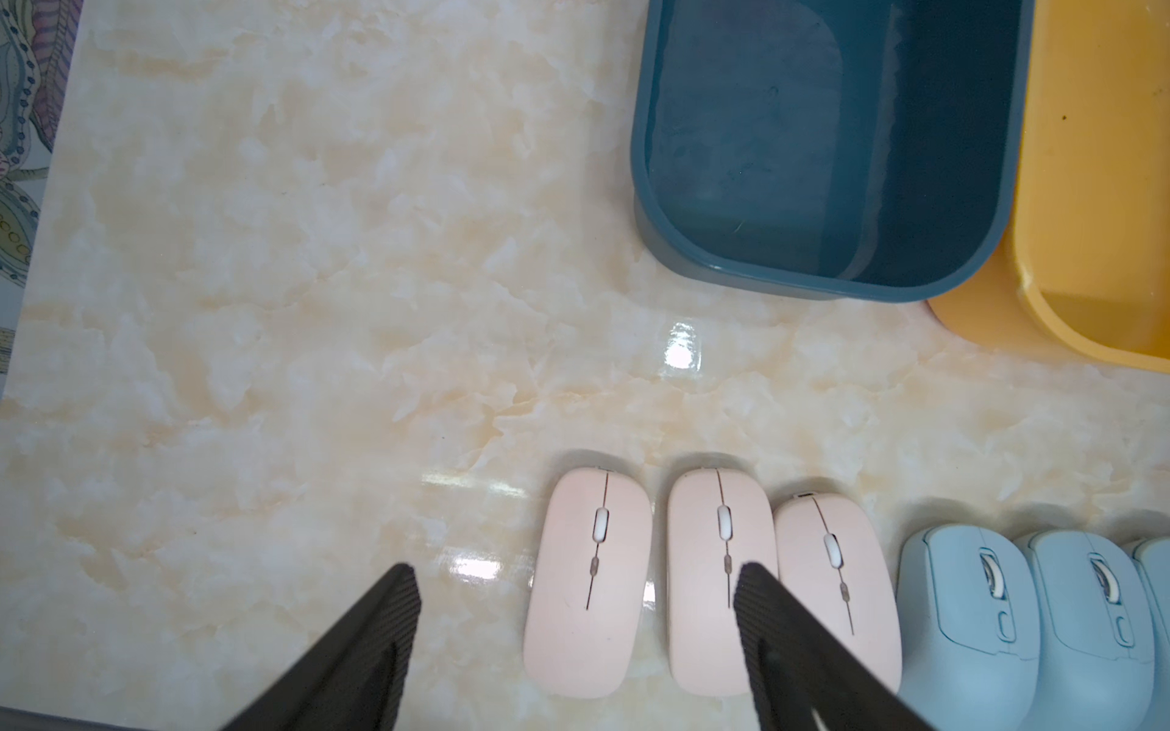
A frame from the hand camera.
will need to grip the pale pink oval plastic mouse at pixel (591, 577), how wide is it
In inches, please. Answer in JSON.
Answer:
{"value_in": 2.2}
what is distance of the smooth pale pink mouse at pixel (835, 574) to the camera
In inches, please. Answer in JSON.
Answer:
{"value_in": 8.3}
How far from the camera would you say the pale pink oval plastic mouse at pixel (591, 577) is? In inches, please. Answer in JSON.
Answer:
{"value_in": 8.1}
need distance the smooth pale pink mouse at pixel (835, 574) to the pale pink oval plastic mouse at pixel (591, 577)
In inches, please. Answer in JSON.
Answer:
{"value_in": 5.0}
